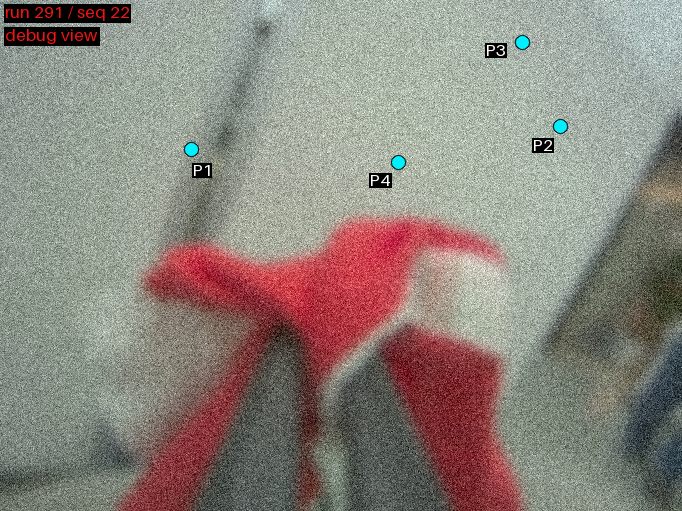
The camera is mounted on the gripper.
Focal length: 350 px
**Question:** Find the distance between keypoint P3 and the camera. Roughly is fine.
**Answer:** 61 cm

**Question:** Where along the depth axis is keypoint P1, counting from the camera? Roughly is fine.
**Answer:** 48 cm

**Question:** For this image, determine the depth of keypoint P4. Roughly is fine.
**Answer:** 61 cm

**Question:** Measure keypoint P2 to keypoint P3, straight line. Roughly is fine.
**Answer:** 19 cm

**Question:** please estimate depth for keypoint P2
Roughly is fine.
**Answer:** 71 cm

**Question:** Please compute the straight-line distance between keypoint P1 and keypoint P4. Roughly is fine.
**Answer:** 34 cm

